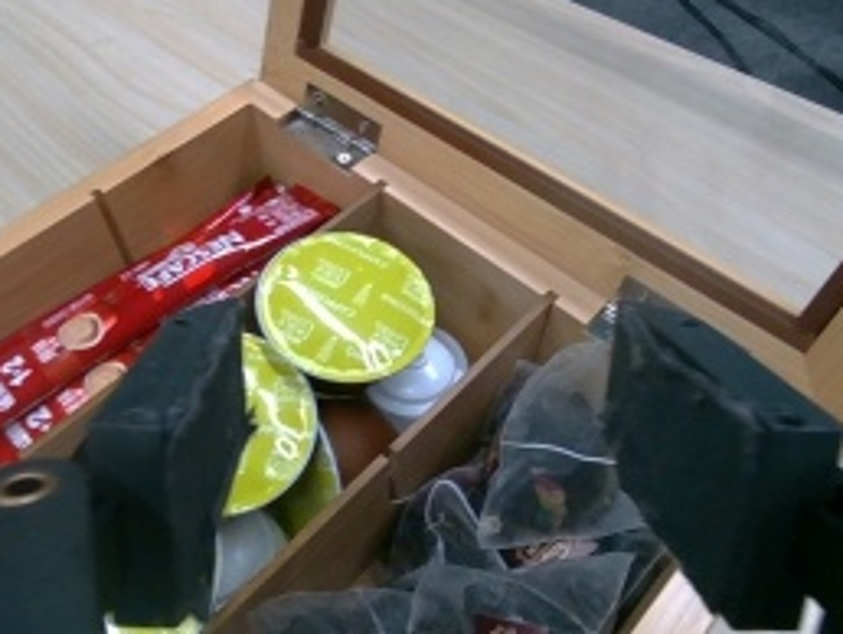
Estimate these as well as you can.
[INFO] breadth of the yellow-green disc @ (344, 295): 5 cm
